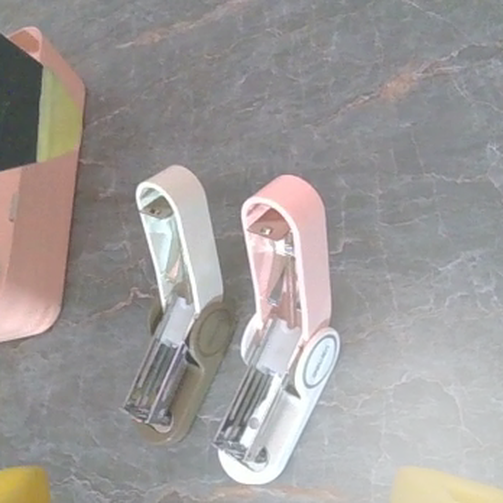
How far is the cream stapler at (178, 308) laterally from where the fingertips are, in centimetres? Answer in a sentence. Centering the tool tip on the cream stapler at (178, 308) calls for a sideways translation of 1.7 cm left.
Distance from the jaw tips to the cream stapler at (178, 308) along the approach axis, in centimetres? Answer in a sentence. The approach depth from the fingertips to the cream stapler at (178, 308) is about 13.4 cm.
